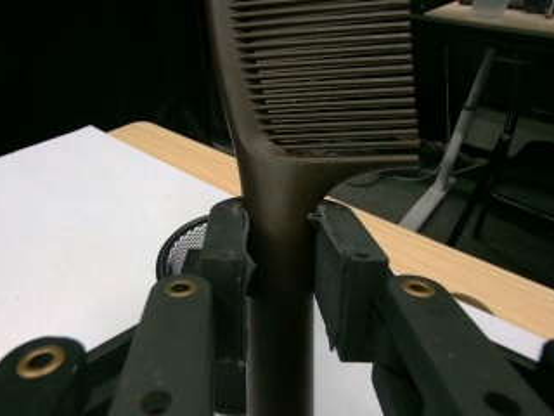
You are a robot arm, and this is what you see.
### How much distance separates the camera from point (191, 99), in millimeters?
1679 millimeters

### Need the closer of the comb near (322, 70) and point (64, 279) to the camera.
the comb near (322, 70)

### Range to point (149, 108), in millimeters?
1509 millimeters

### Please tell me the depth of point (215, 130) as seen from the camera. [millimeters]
1911 millimeters

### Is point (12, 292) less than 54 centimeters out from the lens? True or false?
true

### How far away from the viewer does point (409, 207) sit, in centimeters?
163.0 centimeters

